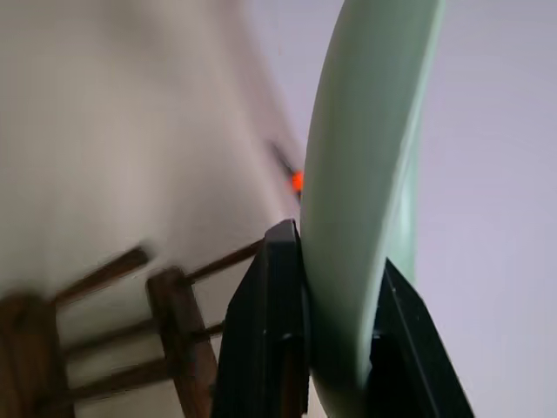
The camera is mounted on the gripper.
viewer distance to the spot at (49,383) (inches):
5.9
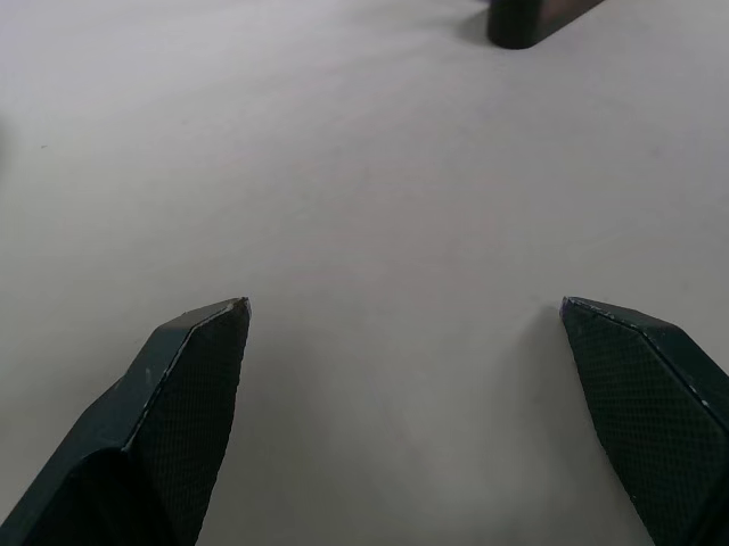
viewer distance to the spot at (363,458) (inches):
3.5
